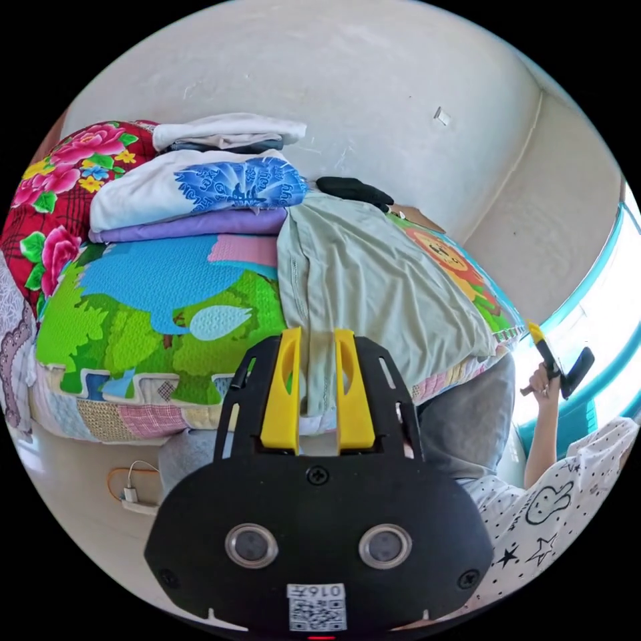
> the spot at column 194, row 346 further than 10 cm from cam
Yes.
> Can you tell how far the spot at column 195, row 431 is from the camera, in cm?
~17.7 cm.
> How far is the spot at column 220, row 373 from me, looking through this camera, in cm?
~18.5 cm.
